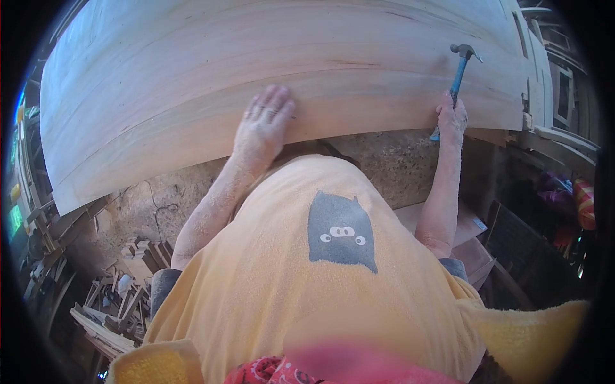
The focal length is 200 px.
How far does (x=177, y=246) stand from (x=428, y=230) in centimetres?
50.7

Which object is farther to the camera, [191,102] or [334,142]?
[334,142]

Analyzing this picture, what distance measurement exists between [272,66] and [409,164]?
4.552ft

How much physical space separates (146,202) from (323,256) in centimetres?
175.1

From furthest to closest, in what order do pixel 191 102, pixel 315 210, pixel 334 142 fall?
pixel 334 142
pixel 191 102
pixel 315 210

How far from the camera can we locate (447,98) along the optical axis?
1.061 feet

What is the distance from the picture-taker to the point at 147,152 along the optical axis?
0.345m

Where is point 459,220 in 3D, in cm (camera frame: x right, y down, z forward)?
(138.4, 25.2, 140.2)

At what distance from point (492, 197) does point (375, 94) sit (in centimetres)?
263.0

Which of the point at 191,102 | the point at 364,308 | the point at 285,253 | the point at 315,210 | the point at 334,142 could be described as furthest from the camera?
the point at 334,142

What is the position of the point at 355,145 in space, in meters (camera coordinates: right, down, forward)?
(0.324, -0.329, 1.308)

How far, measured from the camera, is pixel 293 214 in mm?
226

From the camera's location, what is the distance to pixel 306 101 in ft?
1.169

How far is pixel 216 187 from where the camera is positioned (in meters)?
0.340

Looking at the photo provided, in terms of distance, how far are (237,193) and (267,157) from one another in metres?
0.085

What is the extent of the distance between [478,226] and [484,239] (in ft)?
3.434

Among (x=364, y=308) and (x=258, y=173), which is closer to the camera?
(x=364, y=308)

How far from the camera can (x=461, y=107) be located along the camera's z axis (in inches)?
12.18

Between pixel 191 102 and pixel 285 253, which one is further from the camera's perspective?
pixel 191 102

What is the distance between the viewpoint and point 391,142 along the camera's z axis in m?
1.354

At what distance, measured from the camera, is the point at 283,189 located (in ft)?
0.894

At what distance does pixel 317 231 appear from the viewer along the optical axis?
8.20 inches

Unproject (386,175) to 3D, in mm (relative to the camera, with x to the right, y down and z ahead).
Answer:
(602, -136, 1432)
